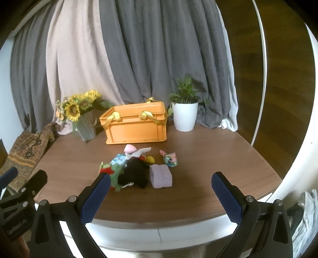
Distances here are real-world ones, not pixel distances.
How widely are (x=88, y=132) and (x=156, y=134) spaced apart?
382 millimetres

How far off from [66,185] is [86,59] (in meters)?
0.663

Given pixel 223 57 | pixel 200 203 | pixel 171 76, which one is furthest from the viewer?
pixel 171 76

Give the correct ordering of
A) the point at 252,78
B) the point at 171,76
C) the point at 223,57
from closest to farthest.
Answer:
1. the point at 252,78
2. the point at 223,57
3. the point at 171,76

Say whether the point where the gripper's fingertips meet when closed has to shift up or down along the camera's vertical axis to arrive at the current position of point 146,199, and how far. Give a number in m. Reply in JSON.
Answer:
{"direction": "down", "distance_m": 0.137}

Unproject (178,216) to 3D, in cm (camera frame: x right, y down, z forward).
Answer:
(4.4, 19.7, 25.7)

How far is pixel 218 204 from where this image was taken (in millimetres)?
268

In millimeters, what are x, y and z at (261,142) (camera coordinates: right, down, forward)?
(444, 25, 405)

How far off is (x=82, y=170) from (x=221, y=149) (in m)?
0.585

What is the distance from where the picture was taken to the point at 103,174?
0.093 metres

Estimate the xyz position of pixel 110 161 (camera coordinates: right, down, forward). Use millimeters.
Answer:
(-203, 98, 457)

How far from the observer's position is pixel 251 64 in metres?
0.371

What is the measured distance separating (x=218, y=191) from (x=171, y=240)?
0.305 m

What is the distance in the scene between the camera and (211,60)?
18.28 inches

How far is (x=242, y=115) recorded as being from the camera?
0.531 meters

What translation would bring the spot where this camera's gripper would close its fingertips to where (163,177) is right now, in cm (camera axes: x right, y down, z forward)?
(0.7, 7.9, 20.1)

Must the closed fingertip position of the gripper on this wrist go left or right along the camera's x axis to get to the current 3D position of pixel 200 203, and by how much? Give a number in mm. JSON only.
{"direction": "right", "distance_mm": 106}

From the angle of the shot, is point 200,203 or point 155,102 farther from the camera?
point 155,102

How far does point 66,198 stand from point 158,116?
46.8 centimetres

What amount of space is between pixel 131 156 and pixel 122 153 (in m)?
0.120

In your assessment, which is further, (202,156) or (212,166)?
(202,156)

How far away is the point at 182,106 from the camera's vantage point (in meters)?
0.555

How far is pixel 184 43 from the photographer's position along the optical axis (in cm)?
48.9

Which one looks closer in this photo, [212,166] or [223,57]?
[212,166]

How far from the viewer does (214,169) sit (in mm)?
387

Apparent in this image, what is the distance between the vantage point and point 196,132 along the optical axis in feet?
2.042

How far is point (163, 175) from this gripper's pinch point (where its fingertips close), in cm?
21.7
